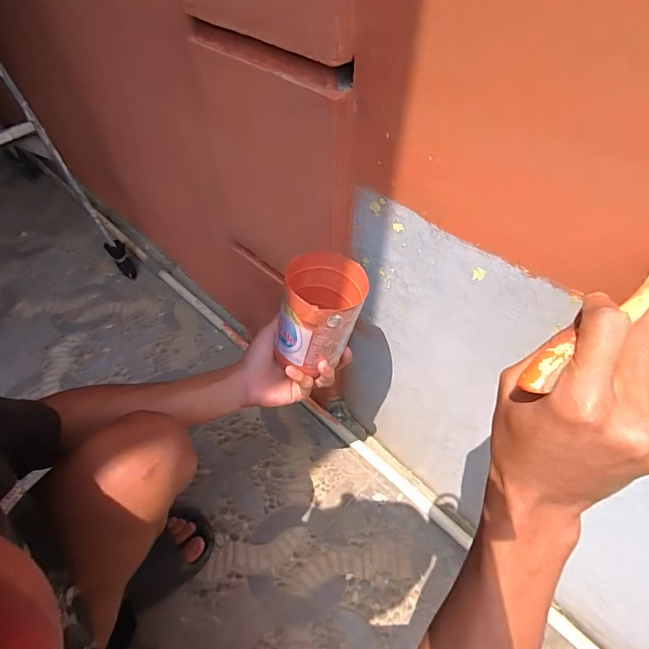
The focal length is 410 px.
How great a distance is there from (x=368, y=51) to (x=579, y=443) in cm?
36.4

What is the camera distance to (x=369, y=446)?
82.5 centimetres

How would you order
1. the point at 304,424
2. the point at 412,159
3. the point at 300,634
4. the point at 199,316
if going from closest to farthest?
the point at 412,159 → the point at 300,634 → the point at 304,424 → the point at 199,316

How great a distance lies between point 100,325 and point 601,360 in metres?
1.044

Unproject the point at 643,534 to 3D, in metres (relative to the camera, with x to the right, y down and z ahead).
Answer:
(0.349, 0.229, 0.464)

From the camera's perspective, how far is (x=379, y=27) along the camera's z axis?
1.180 ft

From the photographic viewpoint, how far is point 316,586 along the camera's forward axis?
0.690 metres

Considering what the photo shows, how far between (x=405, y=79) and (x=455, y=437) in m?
0.477

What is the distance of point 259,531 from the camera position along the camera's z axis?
0.738m

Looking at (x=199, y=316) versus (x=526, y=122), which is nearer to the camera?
(x=526, y=122)

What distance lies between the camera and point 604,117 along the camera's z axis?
0.287m

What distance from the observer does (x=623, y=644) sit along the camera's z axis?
24.00 inches

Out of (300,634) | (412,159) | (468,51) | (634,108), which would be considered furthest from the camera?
(300,634)

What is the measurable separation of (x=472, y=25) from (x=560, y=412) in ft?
0.942

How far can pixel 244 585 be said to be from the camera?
68.6 centimetres

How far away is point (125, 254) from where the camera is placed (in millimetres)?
1083

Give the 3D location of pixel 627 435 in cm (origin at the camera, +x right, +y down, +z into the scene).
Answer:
(14.2, 5.2, 19.8)

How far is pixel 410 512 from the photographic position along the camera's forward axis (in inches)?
30.06

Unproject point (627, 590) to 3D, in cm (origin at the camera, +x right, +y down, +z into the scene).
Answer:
(38.3, 33.6, 53.8)

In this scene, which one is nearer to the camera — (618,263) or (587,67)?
(587,67)

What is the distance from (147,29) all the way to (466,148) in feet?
2.463

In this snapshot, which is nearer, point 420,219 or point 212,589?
point 420,219

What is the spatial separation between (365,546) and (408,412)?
0.256 metres
